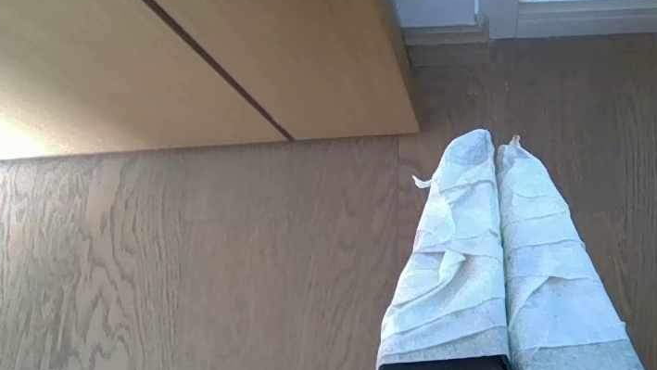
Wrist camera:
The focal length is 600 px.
Q: camera to the point at (567, 131) distance pls
(in cm)
A: Approximately 71.4 cm.
Q: Under 30 cm from the camera, the point at (275, 62)?
A: No.
Q: Which is closer: the point at (257, 199), the point at (12, 21)?
A: The point at (12, 21).
